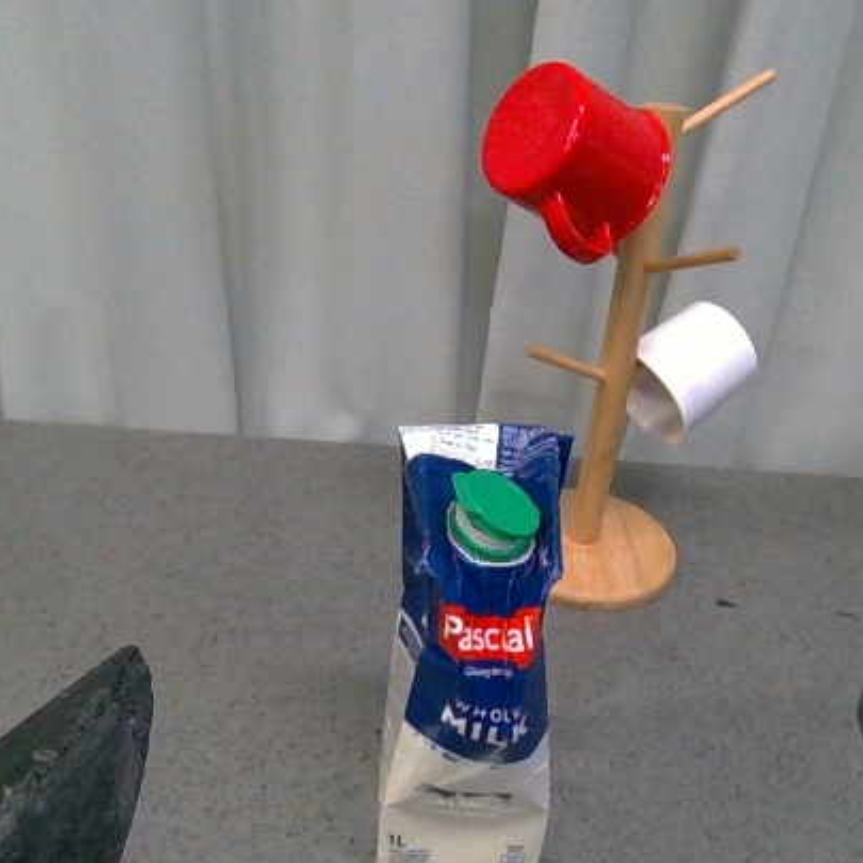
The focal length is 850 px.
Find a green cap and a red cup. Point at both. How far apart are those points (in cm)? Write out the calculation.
Green cap: pixel (495, 516), depth ≈ 28.9 cm
Red cup: pixel (576, 154), depth ≈ 39.1 cm
Difference across the image ≈ 17.4 cm
Depth difference = 39.1 − 28.9 = 10.2 cm
Total distance = √(difference across the image² + depth difference²) = √(17.4² + 10.2²) = 20.2 cm
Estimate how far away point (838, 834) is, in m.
0.42
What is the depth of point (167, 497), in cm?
63.6
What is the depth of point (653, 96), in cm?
57.7
